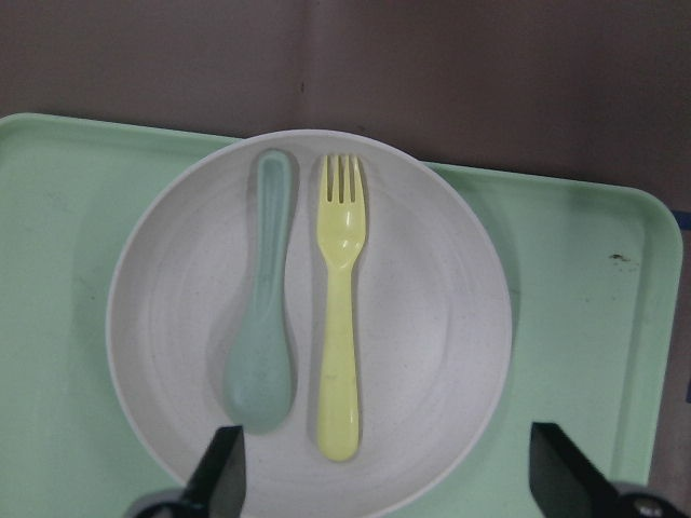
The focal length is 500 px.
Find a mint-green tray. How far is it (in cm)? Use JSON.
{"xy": [584, 270], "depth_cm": 27.7}
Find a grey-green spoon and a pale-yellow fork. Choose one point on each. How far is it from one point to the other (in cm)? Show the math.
Grey-green spoon: at (265, 324), depth ≈ 26.3 cm
Pale-yellow fork: at (342, 313), depth ≈ 26.2 cm
Offset in the image plane ≈ 4.1 cm
Depth offset = 26.3 − 26.2 = 0.1 cm
Total distance = √(offset in the image plane² + depth offset²) = √(4.1² + 0.1²) = 4.1 cm
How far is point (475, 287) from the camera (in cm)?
26.1
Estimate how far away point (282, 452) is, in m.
0.272
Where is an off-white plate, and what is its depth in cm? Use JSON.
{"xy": [432, 324], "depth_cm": 27.2}
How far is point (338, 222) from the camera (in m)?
0.258
